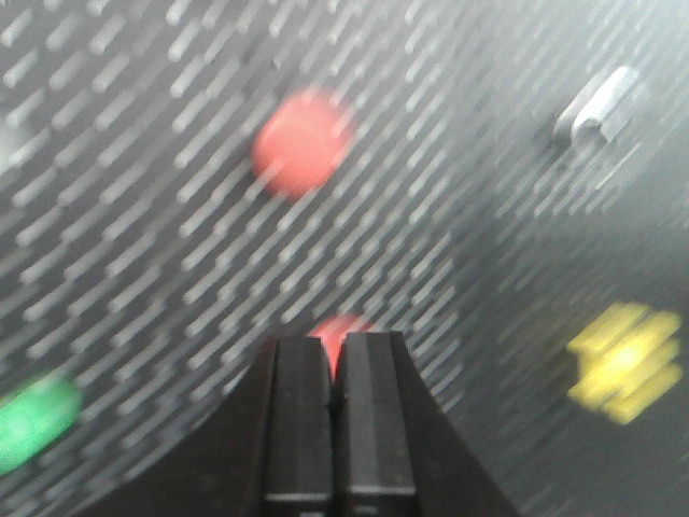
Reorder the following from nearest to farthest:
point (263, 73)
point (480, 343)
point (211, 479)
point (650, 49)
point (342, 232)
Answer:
point (211, 479) < point (263, 73) < point (342, 232) < point (480, 343) < point (650, 49)

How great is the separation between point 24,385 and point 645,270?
40.6cm

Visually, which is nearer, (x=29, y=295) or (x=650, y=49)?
(x=29, y=295)

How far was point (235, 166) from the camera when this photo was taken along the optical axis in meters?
0.264

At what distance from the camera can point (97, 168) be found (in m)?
0.239

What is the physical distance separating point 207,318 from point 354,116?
0.131m

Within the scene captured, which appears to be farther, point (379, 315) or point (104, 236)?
point (379, 315)

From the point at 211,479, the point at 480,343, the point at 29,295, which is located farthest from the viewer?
the point at 480,343

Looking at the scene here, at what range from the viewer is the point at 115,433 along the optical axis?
0.255 m

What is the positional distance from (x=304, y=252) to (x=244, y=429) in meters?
0.205

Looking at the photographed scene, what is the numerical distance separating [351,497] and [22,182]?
0.700ft

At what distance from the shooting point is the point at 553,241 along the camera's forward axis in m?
0.357

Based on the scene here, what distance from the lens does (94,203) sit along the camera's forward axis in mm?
240

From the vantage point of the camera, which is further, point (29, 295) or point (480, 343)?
point (480, 343)

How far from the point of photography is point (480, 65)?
320 millimetres

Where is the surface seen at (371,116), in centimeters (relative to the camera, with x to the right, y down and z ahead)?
(2.2, -6.5, 29.2)

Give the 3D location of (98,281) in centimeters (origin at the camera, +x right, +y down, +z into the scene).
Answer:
(-10.6, 2.1, 24.3)

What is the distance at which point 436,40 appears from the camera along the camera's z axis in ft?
1.002

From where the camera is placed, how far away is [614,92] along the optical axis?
0.367 meters

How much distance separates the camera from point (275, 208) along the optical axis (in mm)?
275

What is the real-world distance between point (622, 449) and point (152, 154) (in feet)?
1.293

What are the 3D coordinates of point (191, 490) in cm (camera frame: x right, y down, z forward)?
(-1.8, 3.2, 6.7)
